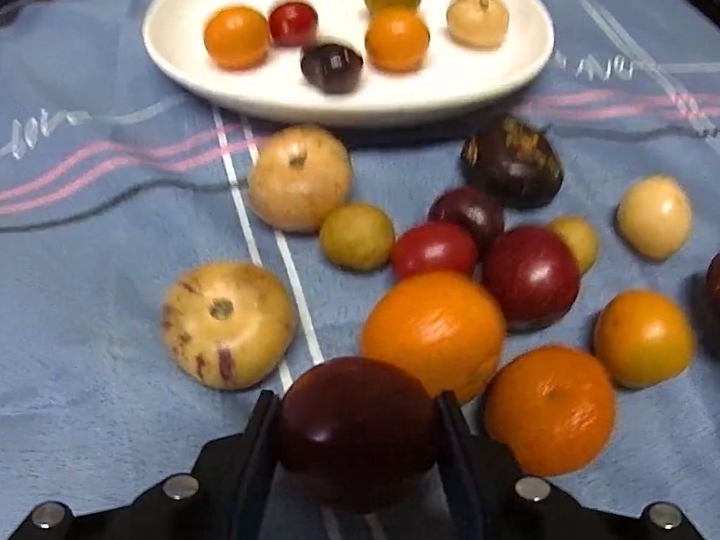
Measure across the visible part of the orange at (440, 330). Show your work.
Real size ~ 4.1 cm
Opposite edges: (382, 296), (497, 364)
Size in pixels = sqrt((497 - 382)**2 + (364 - 296)**2) = 134 px
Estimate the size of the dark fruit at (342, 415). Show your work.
Real size ~ 3.8 cm
Opposite edges: (301, 376), (415, 485)
Size in pixels = sqrt((415 - 301)**2 + (485 - 376)**2) = 158 px
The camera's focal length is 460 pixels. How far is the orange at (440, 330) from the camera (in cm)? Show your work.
Depth = focal length * real size / size in pixels = 460 * 4.1 / 134 = 14.1 cm
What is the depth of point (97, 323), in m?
0.165
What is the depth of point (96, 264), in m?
0.179
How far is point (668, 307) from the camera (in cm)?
14.6
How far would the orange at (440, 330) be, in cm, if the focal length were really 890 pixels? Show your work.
Depth = focal length * real size / size in pixels = 890 * 4.1 / 134 = 27.2 cm
